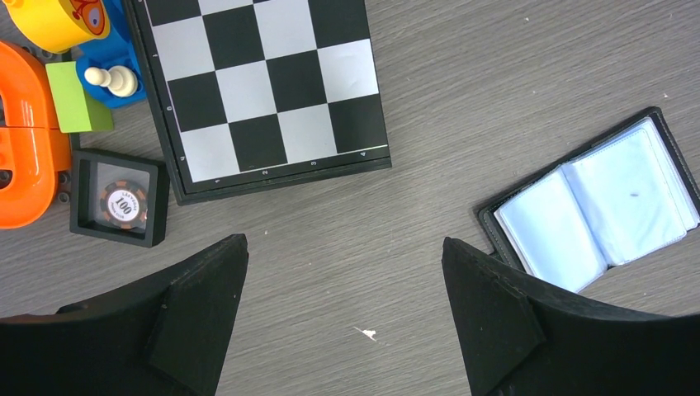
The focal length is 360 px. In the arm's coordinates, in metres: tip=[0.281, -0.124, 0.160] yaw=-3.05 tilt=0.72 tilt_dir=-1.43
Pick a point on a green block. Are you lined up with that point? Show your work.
Green block: at (83, 115)
Spot straight below the gripper: (353, 194)
Offset right in the image ≈ -0.201 m
Offset up in the image ≈ 0.063 m
Image right, in the arm's axes = (cos(yaw), sin(yaw)) = (cos(-3.05), sin(-3.05)) = (-0.996, -0.091)
Image up, in the arm's axes = (-sin(yaw), cos(yaw)) = (0.091, -0.996)
Move = offset right × image right + offset up × image up = -0.201 × (-0.996, -0.091) + 0.063 × (0.091, -0.996) = (0.206, -0.044) m
New position = tip + move = (0.281, -0.124) + (0.206, -0.044) = (0.487, -0.168) m
Distance to move = √(0.206² + (-0.044)²) = 0.211 m
Lined up (within 0.02 m)? 0.211 ≥ 0.02, so no
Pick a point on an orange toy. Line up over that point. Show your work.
Orange toy: at (35, 146)
Spot straight below the gripper: (353, 194)
Offset right in the image ≈ -0.241 m
Offset up in the image ≈ 0.039 m
Image right, in the arm's axes = (cos(yaw), sin(yaw)) = (cos(-3.05), sin(-3.05)) = (-0.996, -0.091)
Image up, in the arm's axes = (-sin(yaw), cos(yaw)) = (0.091, -0.996)
Move = offset right × image right + offset up × image up = -0.241 × (-0.996, -0.091) + 0.039 × (0.091, -0.996) = (0.244, -0.017) m
New position = tip + move = (0.281, -0.124) + (0.244, -0.017) = (0.525, -0.141) m
Distance to move = √(0.244² + (-0.017)²) = 0.245 m
Lined up before the move (within 0.02 m)? 0.245 ≥ 0.02, so no
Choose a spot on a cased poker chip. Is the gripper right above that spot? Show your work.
Cased poker chip: at (122, 198)
Spot straight below the gripper: (353, 194)
Offset right in the image ≈ -0.189 m
Offset up in the image ≈ -0.004 m
Image right, in the arm's axes = (cos(yaw), sin(yaw)) = (cos(-3.05), sin(-3.05)) = (-0.996, -0.091)
Image up, in the arm's axes = (-sin(yaw), cos(yaw)) = (0.091, -0.996)
Move = offset right × image right + offset up × image up = -0.189 × (-0.996, -0.091) + (-0.004) × (0.091, -0.996) = (0.188, 0.021) m
New position = tip + move = (0.281, -0.124) + (0.188, 0.021) = (0.469, -0.103) m
Distance to move = √(0.188² + 0.021²) = 0.189 m
Lined up (within 0.02 m)? 0.189 ≥ 0.02, so no
